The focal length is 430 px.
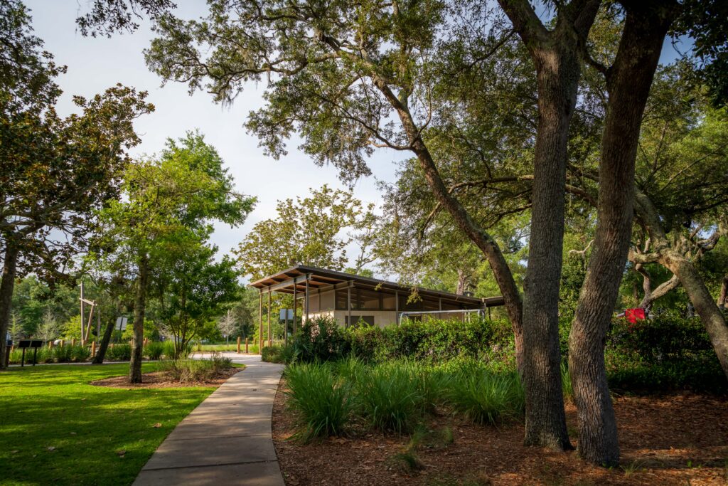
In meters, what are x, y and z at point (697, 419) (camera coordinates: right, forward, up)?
(5.20, 6.72, -2.75)

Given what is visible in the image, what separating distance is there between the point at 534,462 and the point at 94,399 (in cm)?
838

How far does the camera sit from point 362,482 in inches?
164

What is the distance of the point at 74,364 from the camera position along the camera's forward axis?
60.6 ft

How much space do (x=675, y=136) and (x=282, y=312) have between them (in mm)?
17454

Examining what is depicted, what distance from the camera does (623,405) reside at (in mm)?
7383

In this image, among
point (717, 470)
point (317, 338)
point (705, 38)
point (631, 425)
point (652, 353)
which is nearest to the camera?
point (717, 470)

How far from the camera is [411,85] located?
340 inches

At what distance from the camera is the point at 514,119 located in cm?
1003

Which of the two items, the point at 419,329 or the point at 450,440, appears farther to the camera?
the point at 419,329

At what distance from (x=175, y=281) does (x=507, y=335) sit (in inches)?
373

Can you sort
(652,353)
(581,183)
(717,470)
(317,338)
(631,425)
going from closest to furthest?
(717,470)
(631,425)
(652,353)
(581,183)
(317,338)

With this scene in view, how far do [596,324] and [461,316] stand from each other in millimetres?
17237

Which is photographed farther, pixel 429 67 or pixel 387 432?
pixel 429 67

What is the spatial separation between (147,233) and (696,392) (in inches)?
497

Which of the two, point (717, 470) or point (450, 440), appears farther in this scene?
point (450, 440)

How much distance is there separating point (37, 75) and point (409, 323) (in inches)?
388

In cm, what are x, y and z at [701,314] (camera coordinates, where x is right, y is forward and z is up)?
(577, 737, -122)

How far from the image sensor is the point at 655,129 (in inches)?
409

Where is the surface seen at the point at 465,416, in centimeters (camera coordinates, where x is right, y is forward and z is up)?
(146, 623, -251)

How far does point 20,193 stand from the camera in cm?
1256

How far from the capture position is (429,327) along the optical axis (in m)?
10.9

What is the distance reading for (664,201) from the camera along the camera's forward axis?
9961 mm
